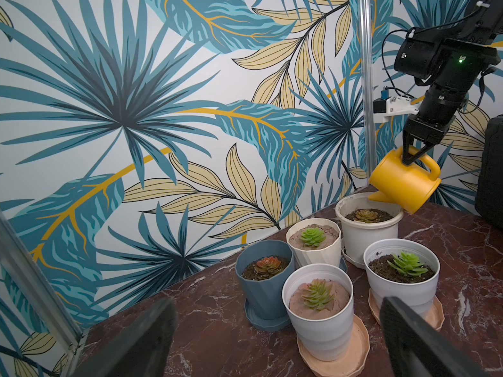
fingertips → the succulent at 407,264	41.5 cm
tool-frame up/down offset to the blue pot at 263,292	down 29.6 cm
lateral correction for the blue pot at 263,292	left
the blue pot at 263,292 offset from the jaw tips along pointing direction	23.7 cm
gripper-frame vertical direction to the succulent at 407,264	down
